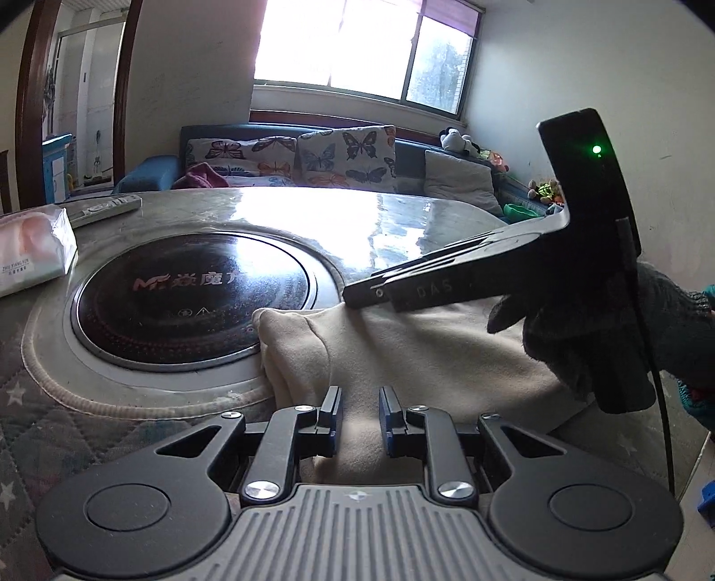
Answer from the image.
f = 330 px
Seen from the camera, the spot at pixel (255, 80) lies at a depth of 2037mm.
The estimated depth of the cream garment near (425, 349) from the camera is 206mm.
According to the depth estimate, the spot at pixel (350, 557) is 43mm from the camera.
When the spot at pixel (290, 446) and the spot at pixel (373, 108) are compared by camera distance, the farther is the spot at pixel (373, 108).
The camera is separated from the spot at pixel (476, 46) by 2367mm.
